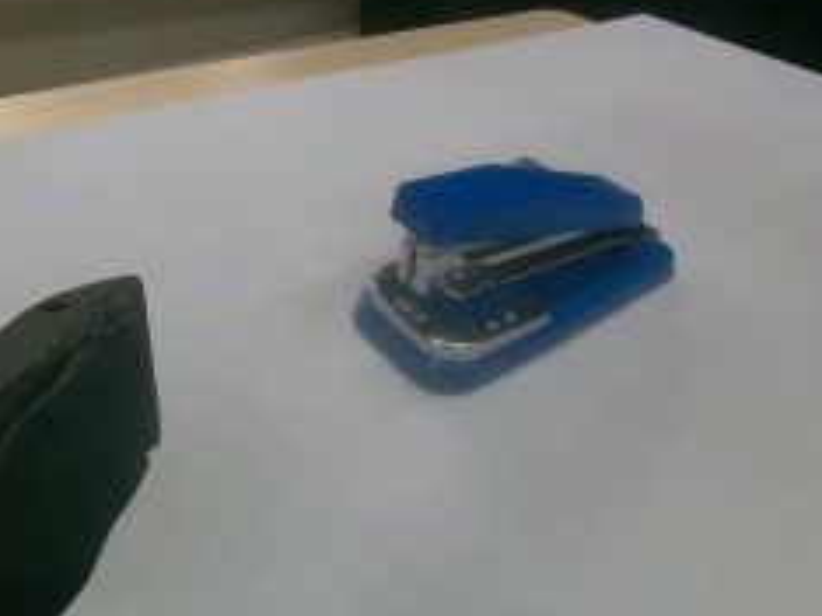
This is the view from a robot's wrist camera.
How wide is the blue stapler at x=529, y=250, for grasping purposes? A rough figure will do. Measured across, the blue stapler at x=529, y=250 comes to 7 cm.
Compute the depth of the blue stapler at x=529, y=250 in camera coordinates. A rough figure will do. Seen from the camera, the blue stapler at x=529, y=250 lies at a depth of 28 cm.
